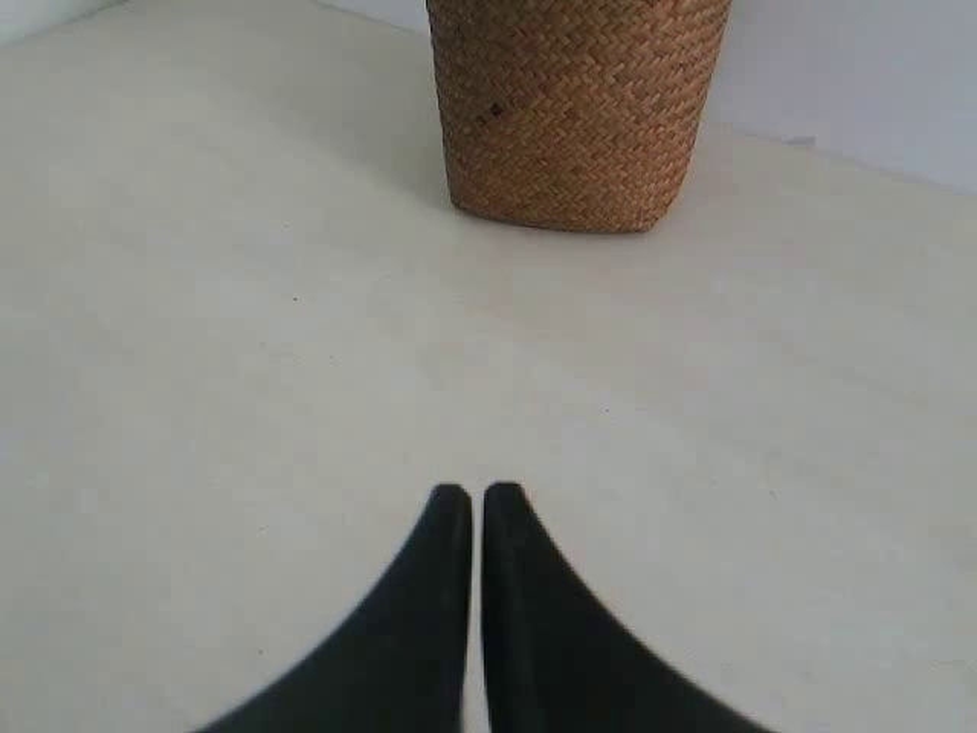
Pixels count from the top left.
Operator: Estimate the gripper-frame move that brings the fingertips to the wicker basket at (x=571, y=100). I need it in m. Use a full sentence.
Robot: Measured from the fingertips in the end effector's frame, the wicker basket at (x=571, y=100) lies 0.061m right, 0.043m up and 0.414m forward.
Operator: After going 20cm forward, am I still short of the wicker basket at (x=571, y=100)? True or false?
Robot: True.
